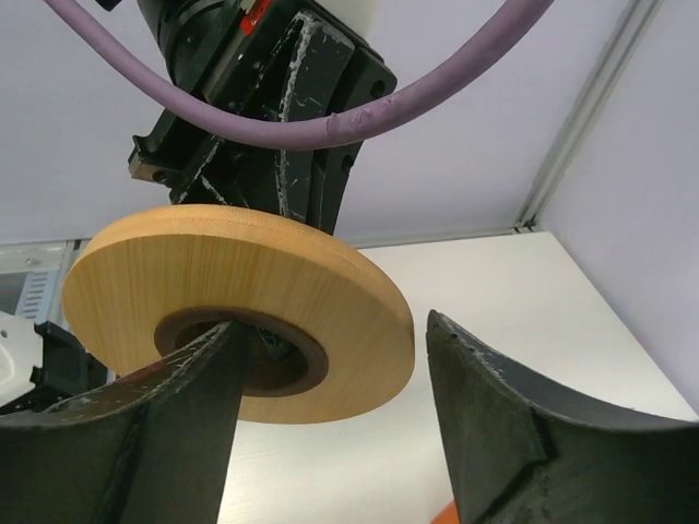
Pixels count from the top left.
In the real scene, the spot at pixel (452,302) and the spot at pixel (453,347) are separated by 558 mm, point to point.
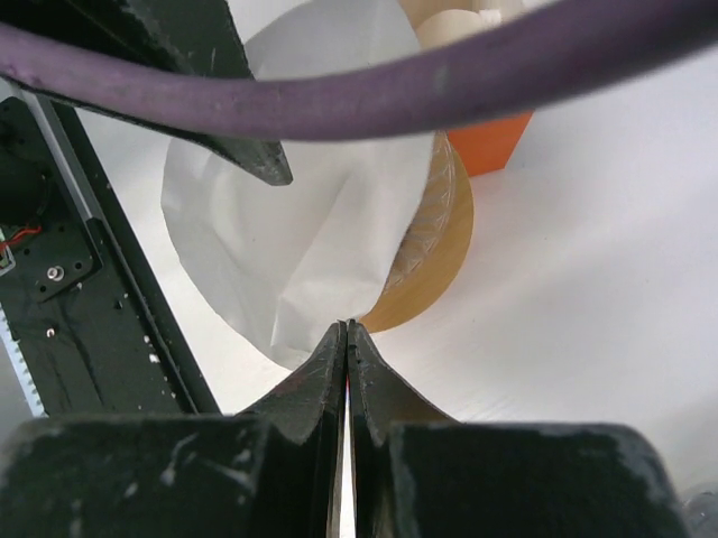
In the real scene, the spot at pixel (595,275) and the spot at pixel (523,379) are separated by 95 mm, point to point.
